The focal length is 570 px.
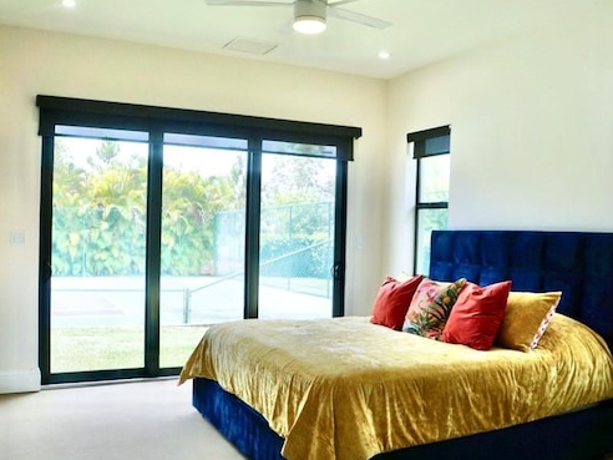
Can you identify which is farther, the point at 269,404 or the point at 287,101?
the point at 287,101

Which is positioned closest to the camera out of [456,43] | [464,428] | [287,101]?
[464,428]

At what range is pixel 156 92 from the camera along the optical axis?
16.8 ft

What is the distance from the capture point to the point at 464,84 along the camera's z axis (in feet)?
16.3

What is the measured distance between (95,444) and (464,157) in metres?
3.59

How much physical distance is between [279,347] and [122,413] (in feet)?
5.36

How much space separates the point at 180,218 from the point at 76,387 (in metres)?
1.66

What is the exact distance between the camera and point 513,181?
4.44 meters

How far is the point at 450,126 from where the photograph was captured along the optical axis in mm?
5141

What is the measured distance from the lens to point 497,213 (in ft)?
15.0

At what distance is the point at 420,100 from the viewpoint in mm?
5546

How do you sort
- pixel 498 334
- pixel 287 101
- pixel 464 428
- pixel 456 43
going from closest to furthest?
1. pixel 464 428
2. pixel 498 334
3. pixel 456 43
4. pixel 287 101

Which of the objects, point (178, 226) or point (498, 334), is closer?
point (498, 334)

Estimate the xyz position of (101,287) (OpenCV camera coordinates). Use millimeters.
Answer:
(-1768, 496, 5030)

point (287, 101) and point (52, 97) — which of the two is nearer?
point (52, 97)

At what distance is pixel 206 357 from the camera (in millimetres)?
4003

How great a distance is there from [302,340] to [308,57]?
9.72ft

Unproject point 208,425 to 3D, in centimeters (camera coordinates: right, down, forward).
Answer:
(-67, 134, 395)

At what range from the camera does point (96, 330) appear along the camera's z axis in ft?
16.6

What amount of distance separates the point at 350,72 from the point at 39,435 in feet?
13.7

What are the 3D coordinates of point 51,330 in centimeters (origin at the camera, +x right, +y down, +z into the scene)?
(-213, 85, 489)

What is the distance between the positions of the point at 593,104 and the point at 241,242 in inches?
128

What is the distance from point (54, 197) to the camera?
16.0ft
